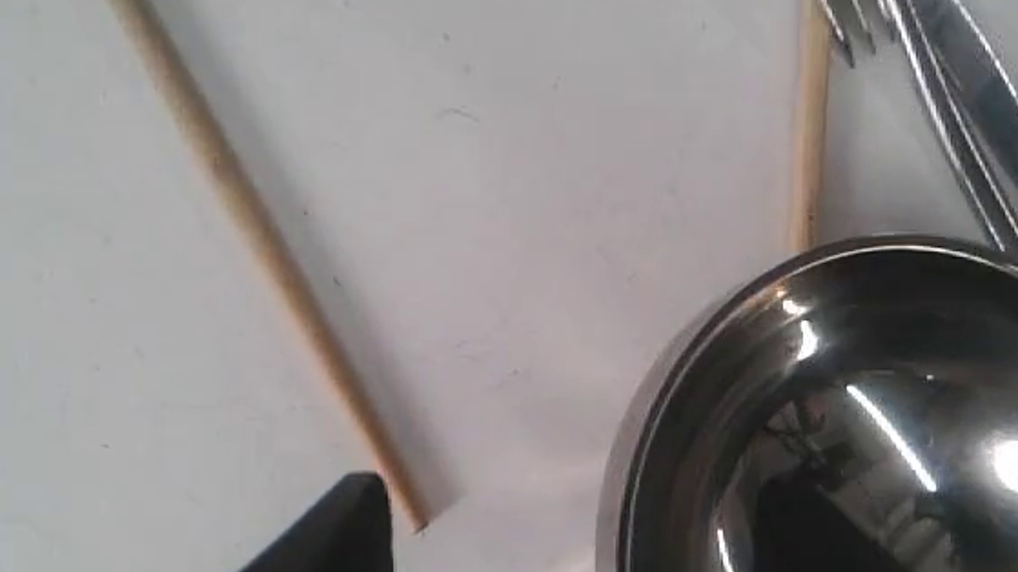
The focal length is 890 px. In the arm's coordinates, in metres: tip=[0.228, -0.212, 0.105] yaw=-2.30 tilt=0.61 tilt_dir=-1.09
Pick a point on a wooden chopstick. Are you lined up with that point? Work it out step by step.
Wooden chopstick: at (192, 112)
Going straight down, the gripper lands at: (478, 518)
Error right in the picture: about -0.068 m
Error up in the picture: about 0.091 m
Picture right, in the arm's axes = (cos(yaw), sin(yaw)) = (cos(-2.30), sin(-2.30)) = (-0.666, -0.746)
Picture up, in the arm's axes = (-sin(yaw), cos(yaw)) = (0.746, -0.666)
Move = error right * picture right + error up * picture up = -0.068 * (-0.666, -0.746) + 0.091 * (0.746, -0.666) = (0.113, -0.010) m
Target = tip + move = (0.228, -0.212) + (0.113, -0.010) = (0.341, -0.222) m
Length of the move = sqrt(0.113^2 + (-0.010)^2) = 0.113 m
Lined up (within 0.02 m)? 0.113 >= 0.02, so no
